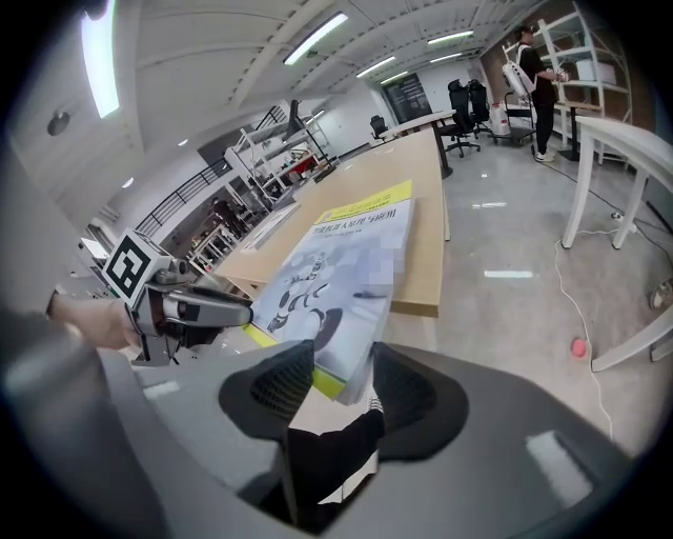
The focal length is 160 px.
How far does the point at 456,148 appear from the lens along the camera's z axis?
2.08 metres

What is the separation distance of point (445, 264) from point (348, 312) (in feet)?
3.40

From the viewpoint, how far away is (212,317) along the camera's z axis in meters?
0.15

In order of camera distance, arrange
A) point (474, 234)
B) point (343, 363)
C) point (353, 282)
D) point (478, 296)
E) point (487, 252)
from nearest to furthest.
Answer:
point (343, 363), point (353, 282), point (478, 296), point (487, 252), point (474, 234)

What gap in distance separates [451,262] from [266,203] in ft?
19.04

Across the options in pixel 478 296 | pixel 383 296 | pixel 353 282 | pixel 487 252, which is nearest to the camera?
pixel 383 296

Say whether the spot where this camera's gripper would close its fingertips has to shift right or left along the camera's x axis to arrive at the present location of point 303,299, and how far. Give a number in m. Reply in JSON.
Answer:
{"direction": "left", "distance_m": 0.033}

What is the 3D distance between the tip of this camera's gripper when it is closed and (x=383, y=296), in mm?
53

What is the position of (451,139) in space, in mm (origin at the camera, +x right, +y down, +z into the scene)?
(1715, -1974, 1774)

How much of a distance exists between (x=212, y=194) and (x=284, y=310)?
350.20 inches

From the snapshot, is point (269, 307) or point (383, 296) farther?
point (269, 307)

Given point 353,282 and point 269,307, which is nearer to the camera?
point 353,282

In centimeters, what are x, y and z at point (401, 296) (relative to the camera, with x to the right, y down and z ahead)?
(5.2, 2.5, 13.0)

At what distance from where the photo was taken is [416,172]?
0.28 meters

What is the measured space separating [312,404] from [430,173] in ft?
3.69

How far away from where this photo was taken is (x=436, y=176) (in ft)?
0.76

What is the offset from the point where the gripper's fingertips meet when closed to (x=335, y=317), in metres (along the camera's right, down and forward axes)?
(0.003, -0.011, 0.025)

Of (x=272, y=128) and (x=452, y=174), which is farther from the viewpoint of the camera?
(x=272, y=128)

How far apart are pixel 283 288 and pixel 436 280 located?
0.574 ft

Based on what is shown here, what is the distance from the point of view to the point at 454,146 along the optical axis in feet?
6.12

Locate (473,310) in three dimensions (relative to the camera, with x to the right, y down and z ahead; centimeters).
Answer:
(67.7, 21.9, 66.1)

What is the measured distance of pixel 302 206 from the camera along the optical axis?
1.879 ft

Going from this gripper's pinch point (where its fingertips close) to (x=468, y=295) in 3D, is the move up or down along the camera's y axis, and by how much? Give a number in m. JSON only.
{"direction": "down", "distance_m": 0.099}

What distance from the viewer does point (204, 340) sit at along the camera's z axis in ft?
0.56

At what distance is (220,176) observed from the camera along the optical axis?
5918 millimetres

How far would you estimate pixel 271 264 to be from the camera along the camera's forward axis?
13.17 inches

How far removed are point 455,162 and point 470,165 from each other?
285 mm
